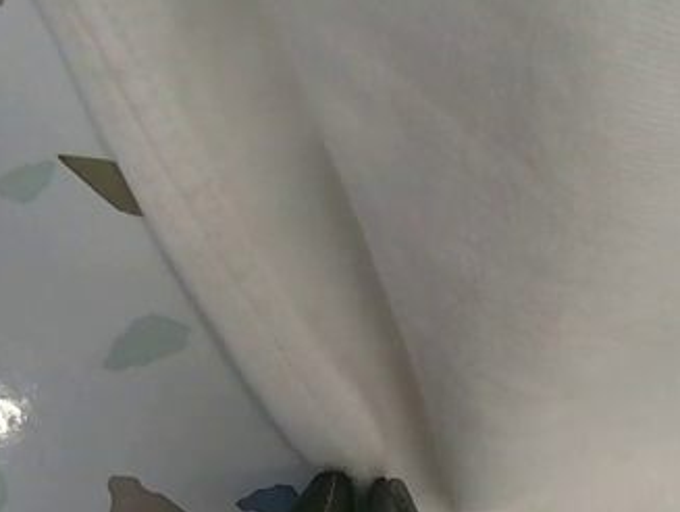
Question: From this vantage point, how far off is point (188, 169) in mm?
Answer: Maybe 127mm.

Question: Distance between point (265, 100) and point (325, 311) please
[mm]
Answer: Close to 35mm.

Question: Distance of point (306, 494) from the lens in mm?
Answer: Somewhere near 127mm.

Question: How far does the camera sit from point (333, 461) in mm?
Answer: I'd say 143mm.

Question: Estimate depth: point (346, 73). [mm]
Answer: The camera is 112mm from point (346, 73).

